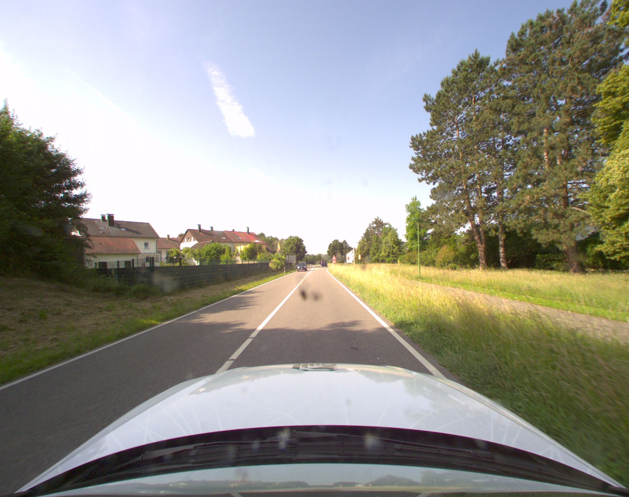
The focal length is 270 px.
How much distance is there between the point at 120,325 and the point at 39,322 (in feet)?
6.93

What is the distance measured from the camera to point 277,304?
33.6ft

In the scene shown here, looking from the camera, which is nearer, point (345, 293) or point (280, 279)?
point (345, 293)

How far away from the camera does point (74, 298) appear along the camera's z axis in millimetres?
10107

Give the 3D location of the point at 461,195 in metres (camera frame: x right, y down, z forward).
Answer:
(14.36, -5.06, 27.02)

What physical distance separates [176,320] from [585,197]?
2088cm

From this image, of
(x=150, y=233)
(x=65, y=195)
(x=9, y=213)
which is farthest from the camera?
(x=150, y=233)

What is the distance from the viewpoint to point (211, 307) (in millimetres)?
10413

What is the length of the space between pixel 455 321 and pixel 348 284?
13698 millimetres

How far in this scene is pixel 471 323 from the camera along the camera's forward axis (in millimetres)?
4010

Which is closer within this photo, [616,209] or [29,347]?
[29,347]

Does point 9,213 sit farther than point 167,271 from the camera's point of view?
No

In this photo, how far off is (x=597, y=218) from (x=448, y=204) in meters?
13.4

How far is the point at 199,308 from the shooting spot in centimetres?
1044

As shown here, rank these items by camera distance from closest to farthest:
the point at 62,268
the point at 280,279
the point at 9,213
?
1. the point at 9,213
2. the point at 62,268
3. the point at 280,279

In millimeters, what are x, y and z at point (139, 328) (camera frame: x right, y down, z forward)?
(-4671, 2107, 7068)

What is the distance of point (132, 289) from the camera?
11.6 metres

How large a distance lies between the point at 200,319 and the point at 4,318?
491 cm

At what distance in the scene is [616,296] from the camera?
877 cm

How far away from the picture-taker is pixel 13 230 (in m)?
9.17

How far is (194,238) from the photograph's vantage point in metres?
68.9

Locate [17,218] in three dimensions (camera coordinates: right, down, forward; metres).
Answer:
(-9.51, -0.94, 8.58)

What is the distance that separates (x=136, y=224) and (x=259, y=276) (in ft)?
142
